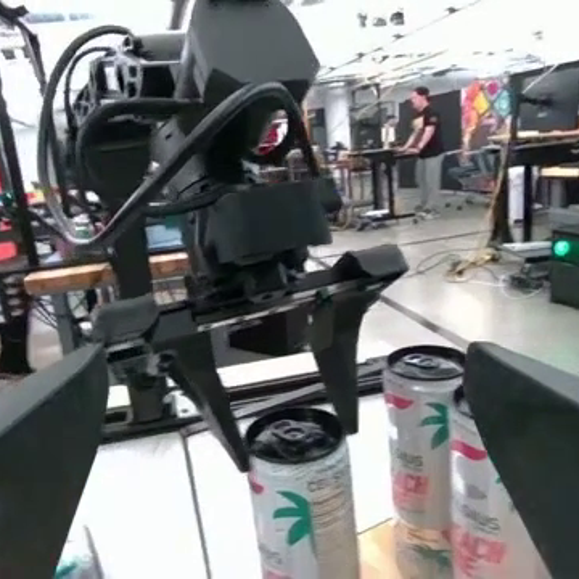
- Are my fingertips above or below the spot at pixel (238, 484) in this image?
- above
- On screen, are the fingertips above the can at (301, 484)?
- yes
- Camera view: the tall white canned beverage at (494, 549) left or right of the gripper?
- right
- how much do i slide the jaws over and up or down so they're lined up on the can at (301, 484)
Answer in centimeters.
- right: 2.0cm, down: 12.4cm
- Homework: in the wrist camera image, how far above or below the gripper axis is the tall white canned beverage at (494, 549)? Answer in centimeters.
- down: 17.3cm
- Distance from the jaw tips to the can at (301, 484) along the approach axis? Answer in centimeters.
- approx. 11.0cm
